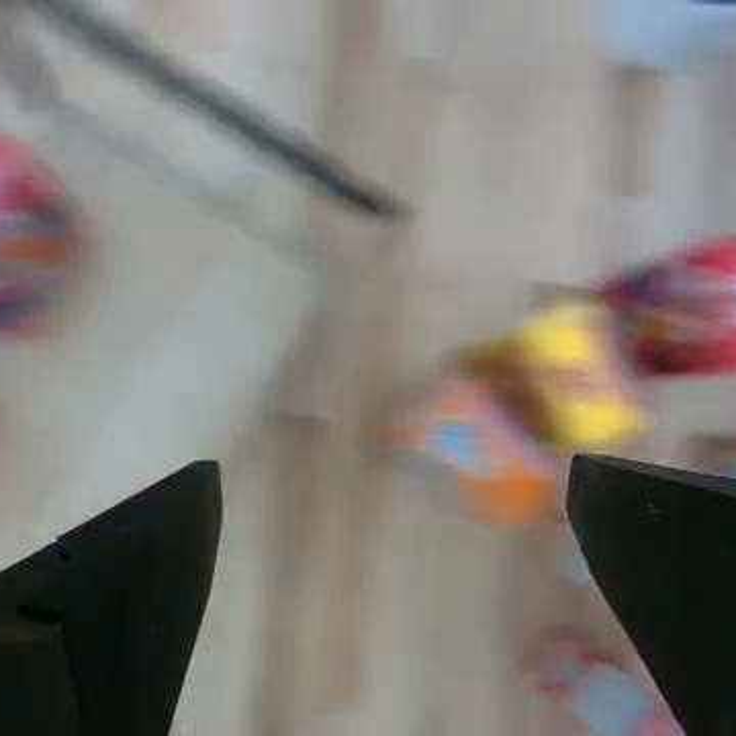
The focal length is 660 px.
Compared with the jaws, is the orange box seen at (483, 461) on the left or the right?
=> right
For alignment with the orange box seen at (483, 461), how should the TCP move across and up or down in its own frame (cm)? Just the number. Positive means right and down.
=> [6.4, 9.8]
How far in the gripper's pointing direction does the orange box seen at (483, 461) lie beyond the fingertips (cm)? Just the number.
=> 20.0
